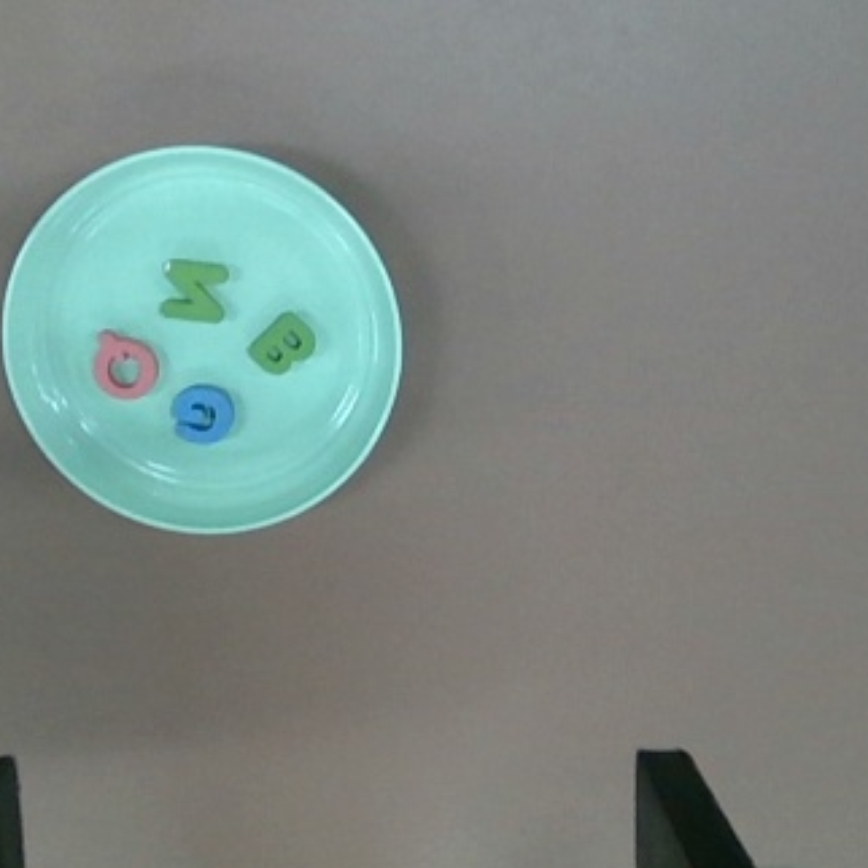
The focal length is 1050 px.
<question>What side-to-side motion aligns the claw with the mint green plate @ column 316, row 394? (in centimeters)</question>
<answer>left by 2.8</answer>
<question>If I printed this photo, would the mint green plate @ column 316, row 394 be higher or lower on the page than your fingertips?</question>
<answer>higher</answer>
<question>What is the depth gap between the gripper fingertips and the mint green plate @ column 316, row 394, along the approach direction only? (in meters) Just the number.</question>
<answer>0.390</answer>
